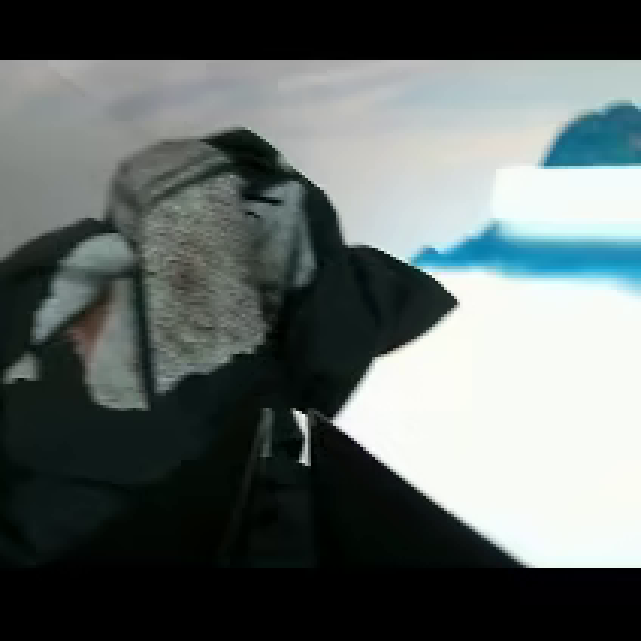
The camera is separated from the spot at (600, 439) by 37.0 centimetres.
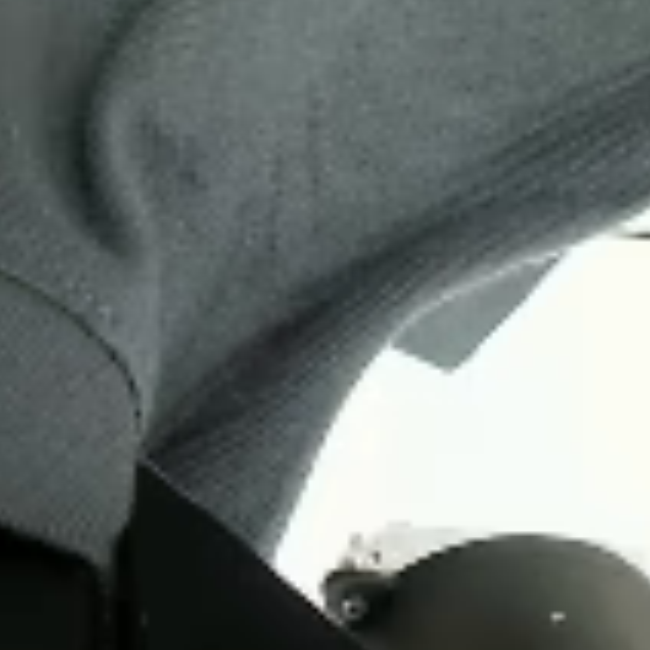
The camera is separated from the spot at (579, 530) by 42.1 centimetres.
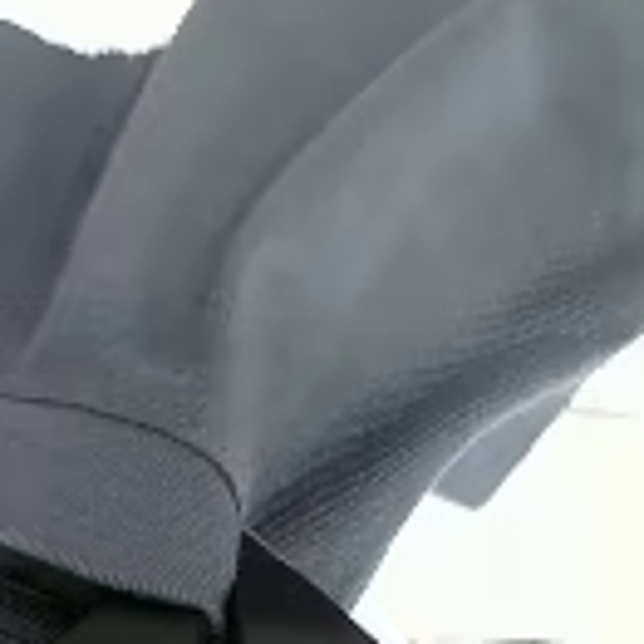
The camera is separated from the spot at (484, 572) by 43.5 centimetres.
